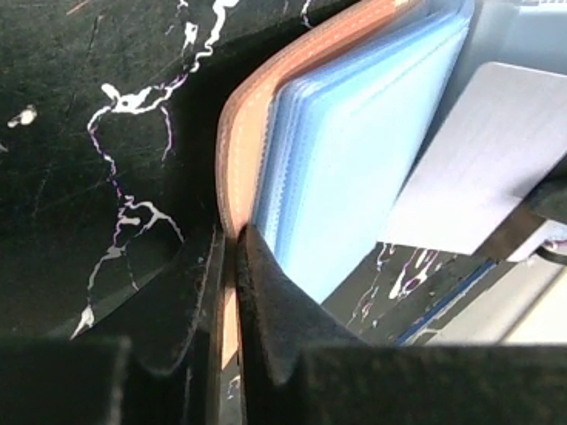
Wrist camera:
[request] Which object lies further away from the lens, point x=307, y=308 or point x=321, y=230? Use a full sentence.
[reply] Between point x=307, y=308 and point x=321, y=230, the one lying at greater depth is point x=321, y=230.
[request] Quick check: how far is the tan cover at x=245, y=113 from point x=558, y=321? (Unit: cm) Use a full sentence.
[reply] The 3D distance between the tan cover at x=245, y=113 and point x=558, y=321 comes to 91.3 cm.
[request] I want to know how far the tan cover at x=245, y=113 is from the camera. (Unit: cm) Use a full sentence.
[reply] From where the picture was taken, the tan cover at x=245, y=113 is about 11.5 cm away.
[request] Quick one: point x=147, y=93 nearer the lens than point x=558, y=321? True or false?
[reply] true
[request] What is the depth value of point x=373, y=45? (Unit: cm) Use a full sentence.
[reply] Relative to the camera, point x=373, y=45 sits at a depth of 13.4 cm.
[request] Please tell me the depth of point x=50, y=270 as seen from the camera. (Unit: cm) Use a full sentence.
[reply] Point x=50, y=270 sits 11.7 cm from the camera.
[request] Point x=418, y=40 — depth? (Unit: cm) Use a full sentence.
[reply] The z-distance from the camera to point x=418, y=40 is 13.9 cm.
